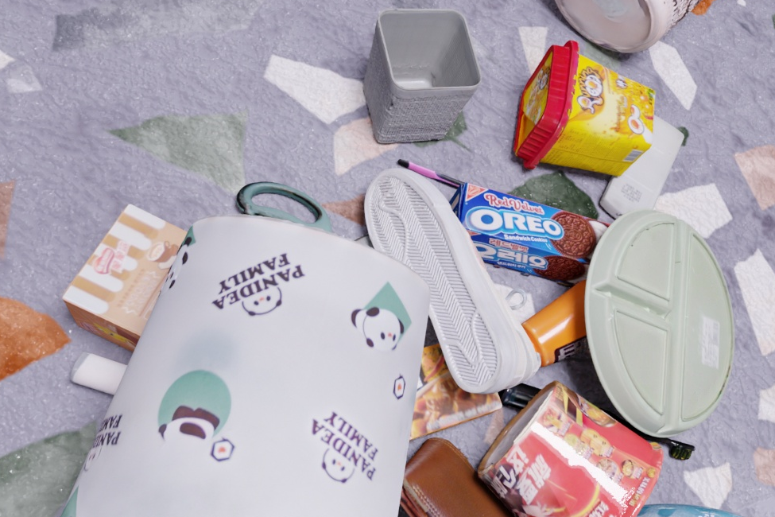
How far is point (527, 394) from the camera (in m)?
0.70
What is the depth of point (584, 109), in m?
0.72
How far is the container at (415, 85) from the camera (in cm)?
73.4
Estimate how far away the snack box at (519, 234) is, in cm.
74.8
